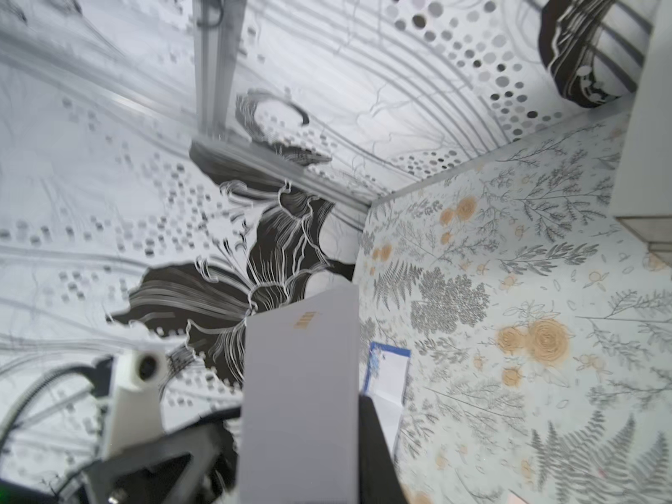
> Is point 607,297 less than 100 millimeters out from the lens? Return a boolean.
false
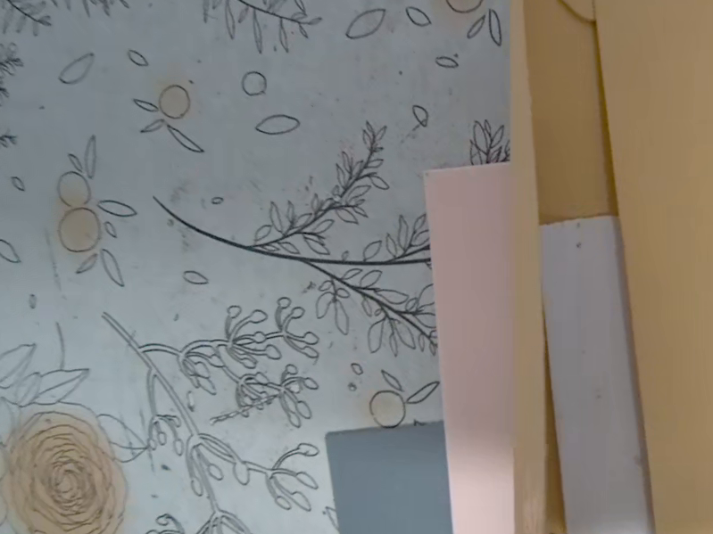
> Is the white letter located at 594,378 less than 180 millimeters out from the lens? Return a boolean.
true
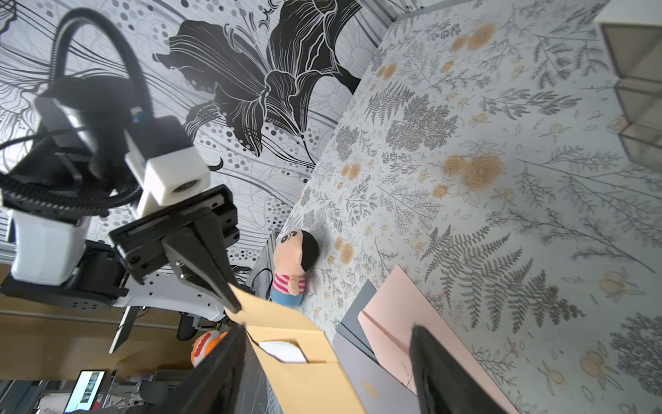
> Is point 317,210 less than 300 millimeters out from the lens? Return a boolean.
false
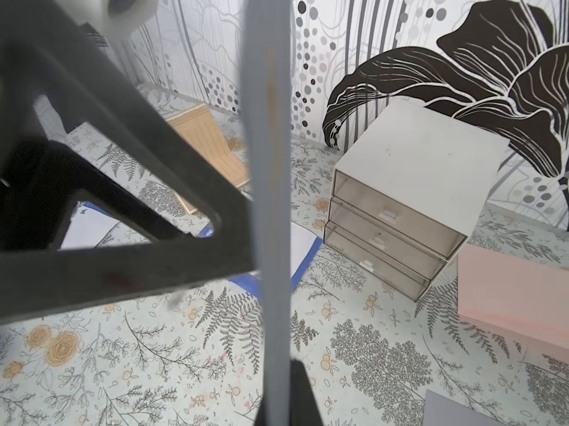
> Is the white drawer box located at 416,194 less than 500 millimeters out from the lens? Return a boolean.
true
